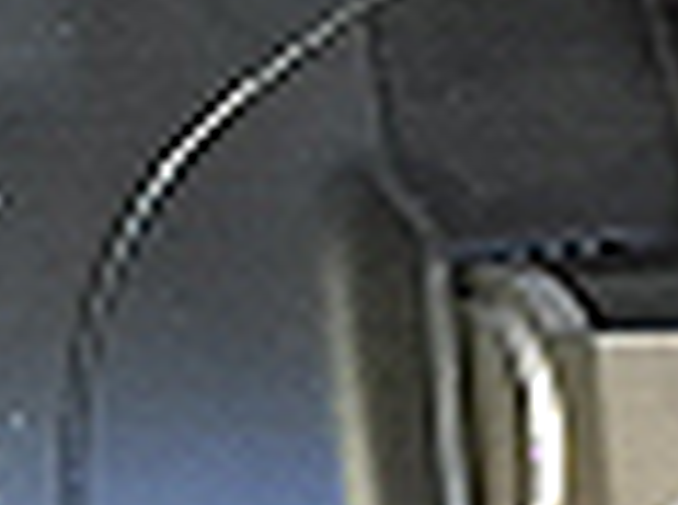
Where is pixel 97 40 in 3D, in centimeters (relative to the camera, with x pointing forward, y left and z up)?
(42.1, 9.9, 8.7)

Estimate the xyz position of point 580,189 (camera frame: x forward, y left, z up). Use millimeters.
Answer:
(518, -119, 31)

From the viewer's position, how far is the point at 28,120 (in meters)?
0.404

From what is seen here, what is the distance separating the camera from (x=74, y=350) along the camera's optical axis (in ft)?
1.285

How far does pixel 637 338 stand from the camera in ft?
1.067

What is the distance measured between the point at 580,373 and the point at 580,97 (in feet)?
0.742

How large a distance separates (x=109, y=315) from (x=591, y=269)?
0.187 metres

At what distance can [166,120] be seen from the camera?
0.424m

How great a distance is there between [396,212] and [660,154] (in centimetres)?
18.3

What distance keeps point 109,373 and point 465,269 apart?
0.475 ft

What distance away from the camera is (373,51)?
46.5cm

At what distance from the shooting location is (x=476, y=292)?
401 millimetres

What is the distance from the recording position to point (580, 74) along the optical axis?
1.768 feet

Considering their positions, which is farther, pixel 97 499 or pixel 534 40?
pixel 534 40

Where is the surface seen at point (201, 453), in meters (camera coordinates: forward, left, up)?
(0.399, 0.054, -0.079)

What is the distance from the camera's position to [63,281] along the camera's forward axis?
396 millimetres

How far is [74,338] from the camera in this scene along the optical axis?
393 millimetres

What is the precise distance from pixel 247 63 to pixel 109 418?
0.161 metres

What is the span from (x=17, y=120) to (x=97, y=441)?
0.426 feet
